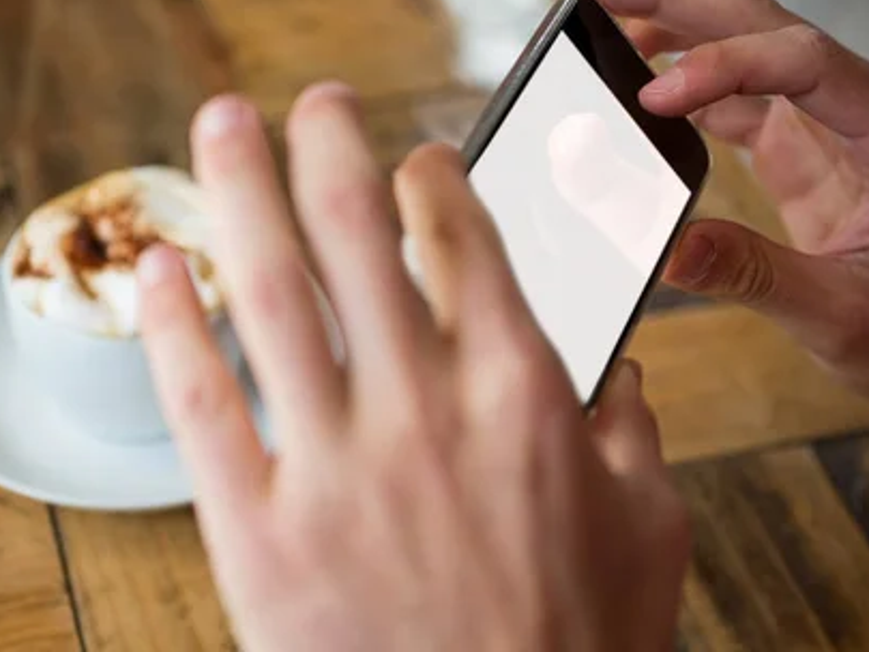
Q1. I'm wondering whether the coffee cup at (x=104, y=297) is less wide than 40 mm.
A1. no

